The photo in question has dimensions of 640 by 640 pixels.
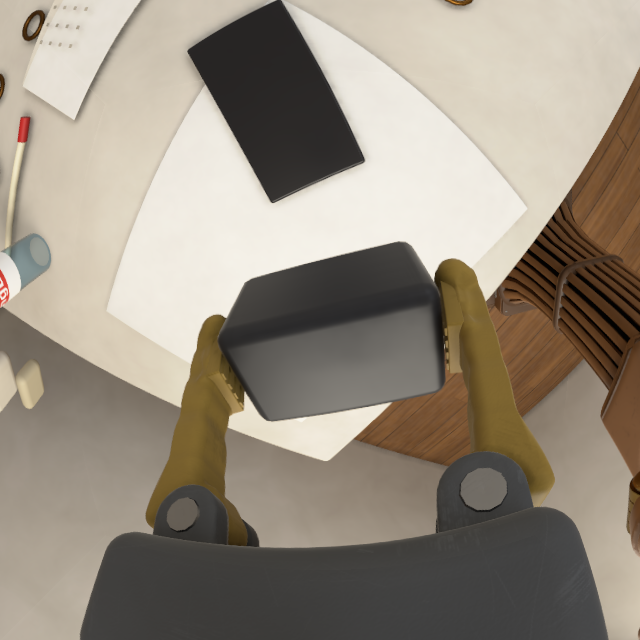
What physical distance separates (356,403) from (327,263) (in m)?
0.058

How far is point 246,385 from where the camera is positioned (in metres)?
0.118

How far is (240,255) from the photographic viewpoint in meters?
0.429

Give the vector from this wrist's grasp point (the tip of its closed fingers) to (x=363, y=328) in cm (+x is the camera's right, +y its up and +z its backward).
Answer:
(0.8, -0.4, 3.5)

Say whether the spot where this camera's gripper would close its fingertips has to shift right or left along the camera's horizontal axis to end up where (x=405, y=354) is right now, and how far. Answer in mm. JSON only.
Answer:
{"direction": "right", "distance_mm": 23}

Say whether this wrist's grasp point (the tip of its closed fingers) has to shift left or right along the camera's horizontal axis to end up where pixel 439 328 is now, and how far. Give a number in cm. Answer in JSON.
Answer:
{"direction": "right", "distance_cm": 3.4}

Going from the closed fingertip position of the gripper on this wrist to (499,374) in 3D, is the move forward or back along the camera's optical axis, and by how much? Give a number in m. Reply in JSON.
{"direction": "back", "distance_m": 0.065}

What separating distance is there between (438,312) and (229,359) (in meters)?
0.074

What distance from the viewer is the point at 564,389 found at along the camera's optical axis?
1.526m

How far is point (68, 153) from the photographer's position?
1.096ft

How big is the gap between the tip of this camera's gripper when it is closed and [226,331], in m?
0.048

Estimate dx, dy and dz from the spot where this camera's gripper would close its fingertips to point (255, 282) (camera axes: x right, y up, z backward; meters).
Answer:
(-0.034, 0.015, -0.001)

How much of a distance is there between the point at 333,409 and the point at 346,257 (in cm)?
6.2

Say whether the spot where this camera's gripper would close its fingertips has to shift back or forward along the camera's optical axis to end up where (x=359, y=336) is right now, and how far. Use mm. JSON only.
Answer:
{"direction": "back", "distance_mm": 33}

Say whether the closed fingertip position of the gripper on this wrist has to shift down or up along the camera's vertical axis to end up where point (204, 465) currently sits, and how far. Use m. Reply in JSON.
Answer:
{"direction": "down", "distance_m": 0.042}

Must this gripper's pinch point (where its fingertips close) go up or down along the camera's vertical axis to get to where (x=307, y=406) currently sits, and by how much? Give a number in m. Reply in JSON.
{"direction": "down", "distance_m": 0.036}

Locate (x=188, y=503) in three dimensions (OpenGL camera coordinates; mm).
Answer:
(-30, -43, -61)

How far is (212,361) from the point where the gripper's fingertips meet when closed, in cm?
5.4

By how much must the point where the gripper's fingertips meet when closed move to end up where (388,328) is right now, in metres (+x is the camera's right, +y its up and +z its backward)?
(0.016, -0.004, 0.035)

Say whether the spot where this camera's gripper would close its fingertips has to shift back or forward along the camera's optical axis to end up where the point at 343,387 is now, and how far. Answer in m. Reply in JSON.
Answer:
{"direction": "back", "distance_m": 0.020}
